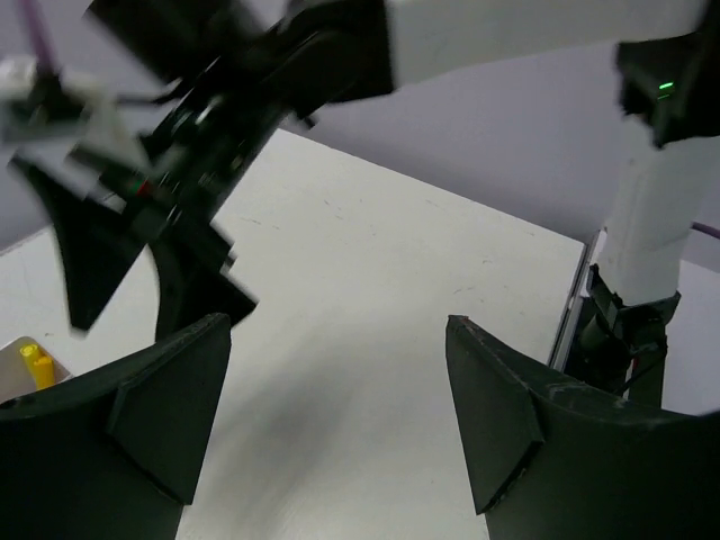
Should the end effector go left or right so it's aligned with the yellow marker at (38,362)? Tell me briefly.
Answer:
Relative to the gripper, the yellow marker at (38,362) is on the left.
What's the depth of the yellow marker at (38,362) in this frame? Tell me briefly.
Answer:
The yellow marker at (38,362) lies at roughly 363 millimetres from the camera.
